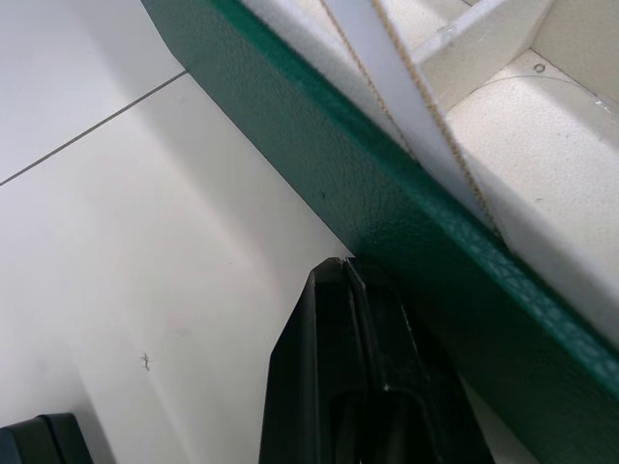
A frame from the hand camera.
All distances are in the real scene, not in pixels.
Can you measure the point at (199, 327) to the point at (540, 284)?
about 7.8 cm
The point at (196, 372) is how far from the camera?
about 9.4 cm
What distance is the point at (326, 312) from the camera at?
about 6.6 cm
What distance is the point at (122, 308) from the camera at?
about 10.2 cm
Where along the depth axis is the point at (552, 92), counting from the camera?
about 11.2 cm
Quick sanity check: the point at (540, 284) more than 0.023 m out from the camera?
yes
